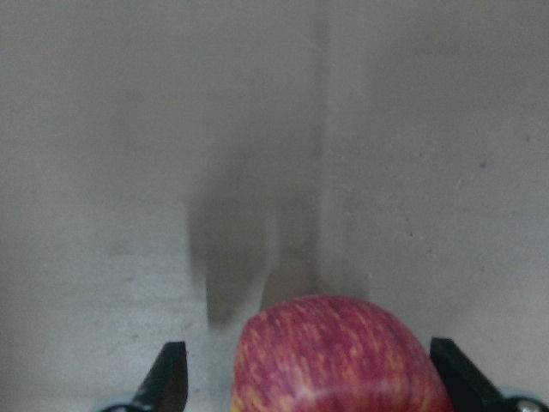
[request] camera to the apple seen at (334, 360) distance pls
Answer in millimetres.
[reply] 104 millimetres
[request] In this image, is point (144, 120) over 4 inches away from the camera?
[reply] yes
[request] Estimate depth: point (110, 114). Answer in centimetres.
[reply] 15.1 centimetres
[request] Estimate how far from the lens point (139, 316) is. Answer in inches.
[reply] 6.3 inches
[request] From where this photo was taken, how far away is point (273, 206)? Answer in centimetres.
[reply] 15.4 centimetres
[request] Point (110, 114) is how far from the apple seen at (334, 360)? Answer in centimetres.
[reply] 11.8 centimetres
